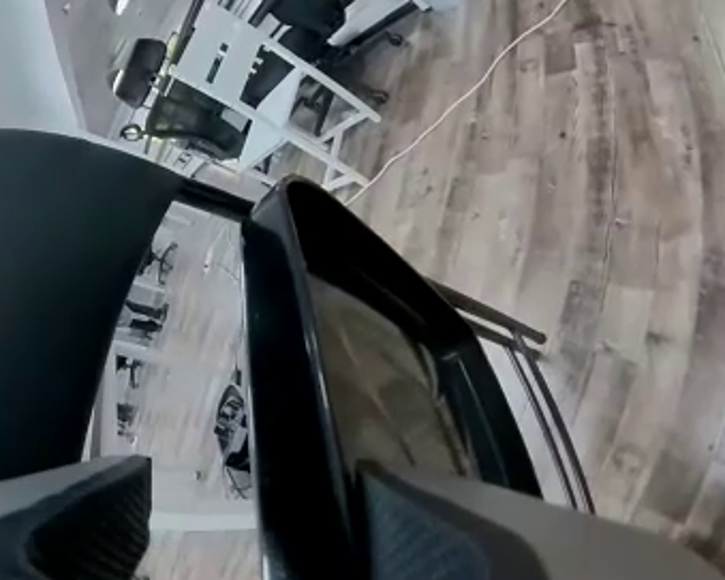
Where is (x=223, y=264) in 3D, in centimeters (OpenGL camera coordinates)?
(-110.8, 21.9, -242.9)

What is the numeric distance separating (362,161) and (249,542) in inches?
70.80

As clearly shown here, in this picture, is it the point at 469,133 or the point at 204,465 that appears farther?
the point at 204,465

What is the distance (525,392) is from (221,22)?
144.0 cm

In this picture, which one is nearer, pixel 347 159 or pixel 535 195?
pixel 535 195

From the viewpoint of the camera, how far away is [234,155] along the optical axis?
67.87 inches

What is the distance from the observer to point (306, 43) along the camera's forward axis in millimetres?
1378

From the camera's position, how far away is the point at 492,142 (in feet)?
3.252

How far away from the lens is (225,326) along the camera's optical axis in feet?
6.633

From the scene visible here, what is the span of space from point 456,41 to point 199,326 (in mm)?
2524

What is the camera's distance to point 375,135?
1436 mm

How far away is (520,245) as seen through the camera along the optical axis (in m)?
0.852

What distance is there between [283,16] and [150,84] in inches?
29.59

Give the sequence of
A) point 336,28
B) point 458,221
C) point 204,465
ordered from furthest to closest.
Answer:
point 204,465 > point 336,28 > point 458,221

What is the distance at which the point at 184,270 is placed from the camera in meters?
3.364

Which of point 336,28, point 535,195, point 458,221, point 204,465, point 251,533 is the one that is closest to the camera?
point 535,195

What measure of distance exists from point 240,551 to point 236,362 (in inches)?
39.85

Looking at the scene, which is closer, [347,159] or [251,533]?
[251,533]

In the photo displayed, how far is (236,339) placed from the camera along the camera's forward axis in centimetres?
184.2

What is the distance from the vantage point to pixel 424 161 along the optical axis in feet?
3.865

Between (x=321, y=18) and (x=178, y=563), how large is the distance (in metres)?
3.246

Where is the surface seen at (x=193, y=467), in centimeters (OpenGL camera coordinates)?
(-105.8, -121.8, -176.5)

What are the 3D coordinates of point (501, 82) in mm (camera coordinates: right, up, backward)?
(502, 675, -1011)
